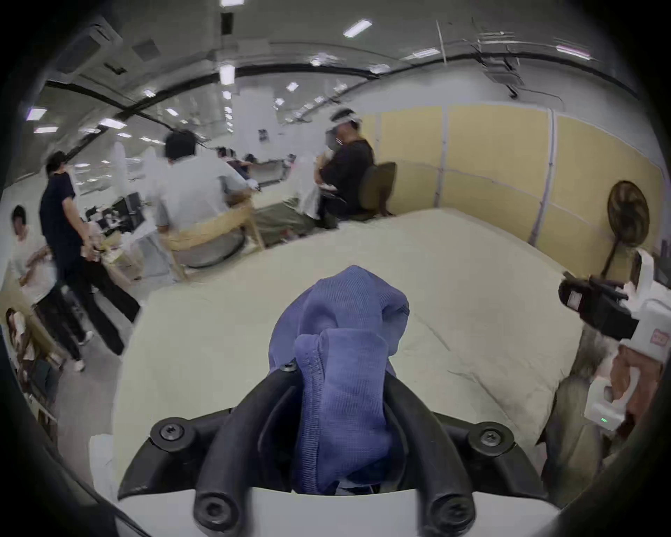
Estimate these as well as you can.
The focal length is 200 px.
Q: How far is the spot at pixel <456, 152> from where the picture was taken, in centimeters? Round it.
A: Its depth is about 133 cm.
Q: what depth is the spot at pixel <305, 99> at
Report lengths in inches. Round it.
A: The camera is 213 in from the spot at pixel <305, 99>.
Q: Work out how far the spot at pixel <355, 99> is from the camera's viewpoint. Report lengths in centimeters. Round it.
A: Roughly 683 cm from the viewpoint.
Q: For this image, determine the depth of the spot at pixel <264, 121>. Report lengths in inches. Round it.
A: Estimated at 181 in.
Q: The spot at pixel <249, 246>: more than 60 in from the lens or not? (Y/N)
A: N.
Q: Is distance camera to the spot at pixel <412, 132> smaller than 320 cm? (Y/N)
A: Y.
